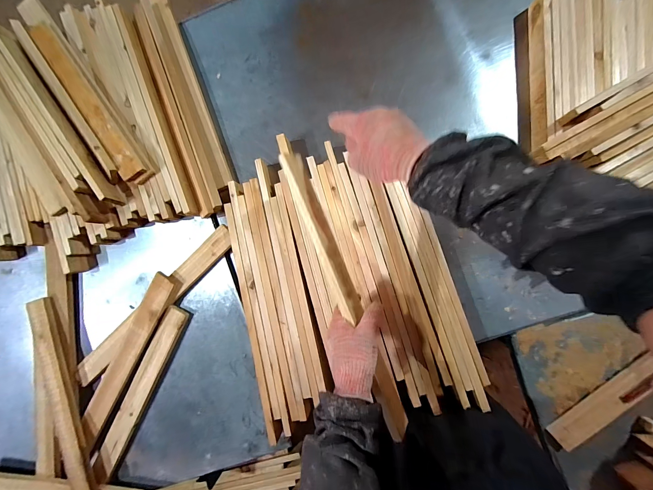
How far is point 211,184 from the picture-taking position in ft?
1.976

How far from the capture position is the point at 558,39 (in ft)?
1.720

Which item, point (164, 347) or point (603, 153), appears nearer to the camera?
point (603, 153)

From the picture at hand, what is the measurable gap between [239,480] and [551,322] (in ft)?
2.918

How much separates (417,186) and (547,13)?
535 mm

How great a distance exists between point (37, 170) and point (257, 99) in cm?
51.2

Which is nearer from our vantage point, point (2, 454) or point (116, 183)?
point (116, 183)

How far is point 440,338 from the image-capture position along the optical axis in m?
0.535

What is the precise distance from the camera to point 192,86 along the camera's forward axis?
64.0 centimetres

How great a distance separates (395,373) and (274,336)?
25.1cm

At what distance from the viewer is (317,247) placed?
1.479 ft

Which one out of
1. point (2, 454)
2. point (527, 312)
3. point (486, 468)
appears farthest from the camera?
point (2, 454)

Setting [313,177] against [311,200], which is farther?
[313,177]

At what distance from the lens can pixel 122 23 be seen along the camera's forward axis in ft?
2.049

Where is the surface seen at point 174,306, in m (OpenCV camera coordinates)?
(-0.343, 0.138, 0.629)

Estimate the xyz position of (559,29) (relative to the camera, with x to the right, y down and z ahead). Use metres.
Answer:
(0.439, -0.407, 0.524)

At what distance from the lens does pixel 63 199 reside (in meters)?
0.584

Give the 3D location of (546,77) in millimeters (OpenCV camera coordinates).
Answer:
(417, -318, 527)

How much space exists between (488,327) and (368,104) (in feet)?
1.762

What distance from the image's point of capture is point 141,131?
0.609 meters

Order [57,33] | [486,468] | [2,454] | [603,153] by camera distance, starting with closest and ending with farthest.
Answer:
[486,468], [603,153], [57,33], [2,454]

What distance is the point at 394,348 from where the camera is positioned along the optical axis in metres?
0.548

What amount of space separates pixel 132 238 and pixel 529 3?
1.005 meters
